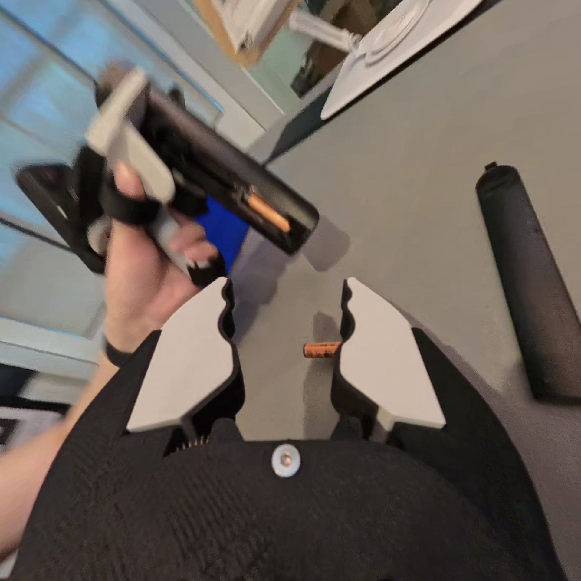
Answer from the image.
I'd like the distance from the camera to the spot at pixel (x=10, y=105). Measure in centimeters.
200.7
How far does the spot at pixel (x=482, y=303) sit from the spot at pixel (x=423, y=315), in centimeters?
2.8
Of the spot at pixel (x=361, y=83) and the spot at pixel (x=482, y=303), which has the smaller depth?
spot at pixel (x=482, y=303)
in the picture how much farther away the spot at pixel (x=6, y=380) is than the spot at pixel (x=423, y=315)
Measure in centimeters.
84.5
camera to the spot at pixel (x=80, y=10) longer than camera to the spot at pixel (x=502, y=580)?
Yes.
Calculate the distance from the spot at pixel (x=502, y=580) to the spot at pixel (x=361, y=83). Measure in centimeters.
44.6
